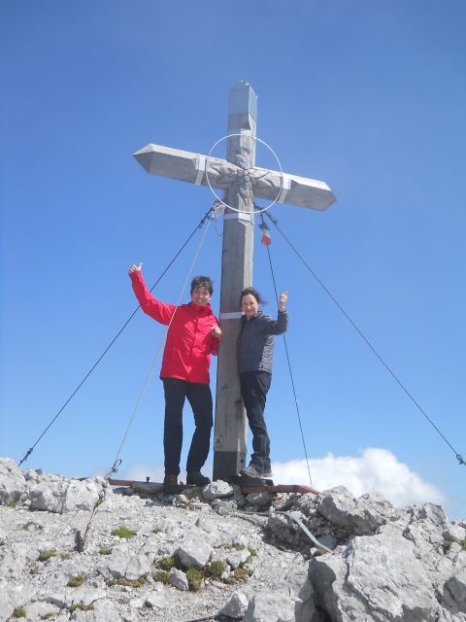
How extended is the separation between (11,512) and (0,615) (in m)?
2.31

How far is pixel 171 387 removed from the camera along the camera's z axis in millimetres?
7633

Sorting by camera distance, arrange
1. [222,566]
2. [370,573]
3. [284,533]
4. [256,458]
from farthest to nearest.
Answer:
[256,458], [284,533], [222,566], [370,573]

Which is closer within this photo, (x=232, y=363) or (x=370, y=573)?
(x=370, y=573)

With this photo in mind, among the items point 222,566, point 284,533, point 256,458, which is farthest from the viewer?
point 256,458

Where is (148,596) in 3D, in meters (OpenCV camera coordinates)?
(-0.63, 2.11, 4.45)

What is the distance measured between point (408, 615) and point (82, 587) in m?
2.33

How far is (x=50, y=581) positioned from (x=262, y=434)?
3556 mm

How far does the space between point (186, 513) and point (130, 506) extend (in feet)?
2.03

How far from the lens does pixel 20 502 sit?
6668 mm

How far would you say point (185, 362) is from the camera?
775 centimetres

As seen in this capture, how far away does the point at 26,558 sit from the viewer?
16.0 ft

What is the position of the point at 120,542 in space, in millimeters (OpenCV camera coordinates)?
(-981, 2026, 5266)

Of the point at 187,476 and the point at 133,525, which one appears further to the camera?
the point at 187,476

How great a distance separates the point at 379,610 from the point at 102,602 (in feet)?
6.23

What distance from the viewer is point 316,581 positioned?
4113mm

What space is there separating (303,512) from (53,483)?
2.68 m

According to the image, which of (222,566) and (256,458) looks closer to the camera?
(222,566)

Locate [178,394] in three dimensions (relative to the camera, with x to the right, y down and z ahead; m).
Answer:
(-0.70, 1.05, 7.64)

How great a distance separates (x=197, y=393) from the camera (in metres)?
7.82

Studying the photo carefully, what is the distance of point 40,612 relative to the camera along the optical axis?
4148 millimetres

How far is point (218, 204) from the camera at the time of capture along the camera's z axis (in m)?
8.78

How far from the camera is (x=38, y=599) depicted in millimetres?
4297
